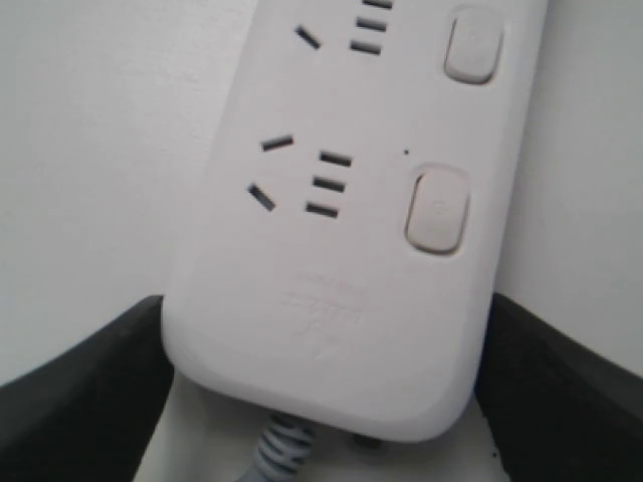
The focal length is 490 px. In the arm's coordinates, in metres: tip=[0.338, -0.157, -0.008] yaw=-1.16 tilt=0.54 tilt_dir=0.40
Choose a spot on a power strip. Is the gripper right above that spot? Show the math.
Power strip: at (352, 252)
Going straight down, the gripper lands at: (326, 350)
Error right in the picture ≈ 0.005 m
Error up in the picture ≈ 0.022 m
Picture right, in the arm's axes = (cos(yaw), sin(yaw)) = (cos(-1.16), sin(-1.16)) = (0.399, -0.917)
Picture up, in the arm's axes = (-sin(yaw), cos(yaw)) = (0.917, 0.399)
Move = error right * picture right + error up * picture up = 0.005 * (0.399, -0.917) + 0.022 * (0.917, 0.399) = (0.022, 0.004) m
New position = tip + move = (0.338, -0.157) + (0.022, 0.004) = (0.360, -0.153) m
Distance to move = sqrt(0.022^2 + 0.004^2) = 0.022 m
Lined up (within 0.02 m)? 0.022 >= 0.02, so no
